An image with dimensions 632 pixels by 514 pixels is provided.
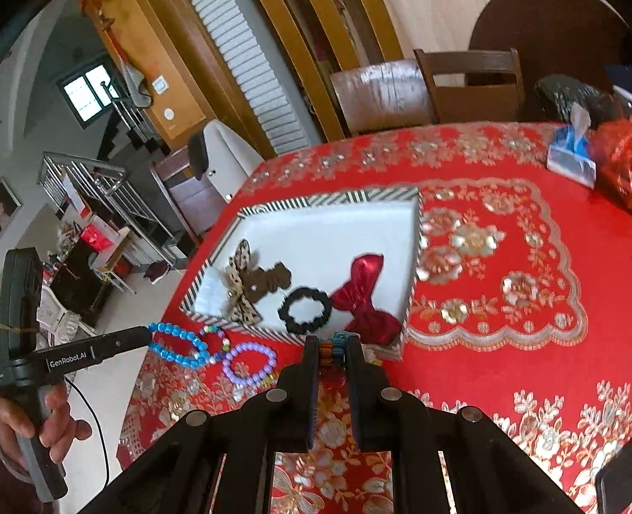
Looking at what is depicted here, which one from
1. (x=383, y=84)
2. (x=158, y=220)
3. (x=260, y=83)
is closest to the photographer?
(x=383, y=84)

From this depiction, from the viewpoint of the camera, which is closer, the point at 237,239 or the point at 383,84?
the point at 237,239

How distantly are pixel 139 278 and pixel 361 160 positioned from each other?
276.0cm

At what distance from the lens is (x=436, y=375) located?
8.03 inches

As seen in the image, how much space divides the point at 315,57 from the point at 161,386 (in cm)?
118.8

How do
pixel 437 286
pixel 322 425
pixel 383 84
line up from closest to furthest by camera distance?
pixel 322 425, pixel 437 286, pixel 383 84

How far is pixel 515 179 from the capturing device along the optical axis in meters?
0.32

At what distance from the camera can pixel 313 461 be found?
7.43 inches

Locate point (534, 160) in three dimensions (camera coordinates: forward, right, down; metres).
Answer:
(0.332, 0.396, -0.190)

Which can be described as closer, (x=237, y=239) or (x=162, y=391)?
(x=162, y=391)

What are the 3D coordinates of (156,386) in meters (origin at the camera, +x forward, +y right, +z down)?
(0.321, -0.257, 0.199)

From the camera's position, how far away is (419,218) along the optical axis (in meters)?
0.31

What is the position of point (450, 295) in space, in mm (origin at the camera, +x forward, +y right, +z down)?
(252, 144, 40)

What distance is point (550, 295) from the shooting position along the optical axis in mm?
195

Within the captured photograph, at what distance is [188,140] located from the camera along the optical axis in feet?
2.90

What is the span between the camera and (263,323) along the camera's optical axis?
12.66 inches

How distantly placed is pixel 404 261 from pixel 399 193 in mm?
105

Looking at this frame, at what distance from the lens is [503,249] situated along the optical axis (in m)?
0.26

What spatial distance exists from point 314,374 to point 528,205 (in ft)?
1.25

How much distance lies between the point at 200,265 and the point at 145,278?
2361 millimetres

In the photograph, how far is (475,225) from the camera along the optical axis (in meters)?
0.30

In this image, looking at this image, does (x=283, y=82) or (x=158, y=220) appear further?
(x=158, y=220)

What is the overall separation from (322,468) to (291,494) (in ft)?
0.15
